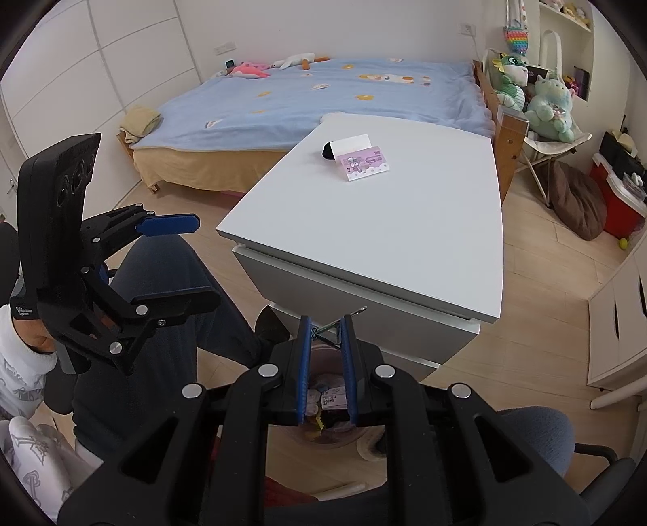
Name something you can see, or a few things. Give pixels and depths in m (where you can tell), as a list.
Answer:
- blue bed (324, 96): 0.812 m
- metal binder clip (338, 320)
- pink printed card (364, 163): 0.324 m

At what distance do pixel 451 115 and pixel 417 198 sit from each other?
53.0 centimetres

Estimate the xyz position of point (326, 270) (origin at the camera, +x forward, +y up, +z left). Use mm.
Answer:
(266, -8, -3)

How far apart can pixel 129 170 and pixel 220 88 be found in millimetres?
1049

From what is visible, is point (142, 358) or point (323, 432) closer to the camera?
point (142, 358)

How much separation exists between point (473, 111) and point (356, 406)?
2.394 ft

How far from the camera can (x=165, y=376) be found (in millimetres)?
238

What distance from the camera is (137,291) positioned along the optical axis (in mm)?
241

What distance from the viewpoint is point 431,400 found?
2.67 inches

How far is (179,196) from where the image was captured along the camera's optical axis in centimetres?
131.6

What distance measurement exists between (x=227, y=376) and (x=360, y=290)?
0.598 meters

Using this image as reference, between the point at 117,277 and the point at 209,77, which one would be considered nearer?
the point at 117,277

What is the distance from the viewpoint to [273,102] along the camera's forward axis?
2.793 ft

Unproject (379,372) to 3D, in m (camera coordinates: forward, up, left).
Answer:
(0.077, -0.038, -0.019)

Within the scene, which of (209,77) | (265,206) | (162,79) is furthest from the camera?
(209,77)

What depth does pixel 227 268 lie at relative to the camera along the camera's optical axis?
0.923 metres

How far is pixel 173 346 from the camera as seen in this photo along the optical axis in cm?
26.4

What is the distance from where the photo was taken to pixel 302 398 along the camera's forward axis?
0.235 ft
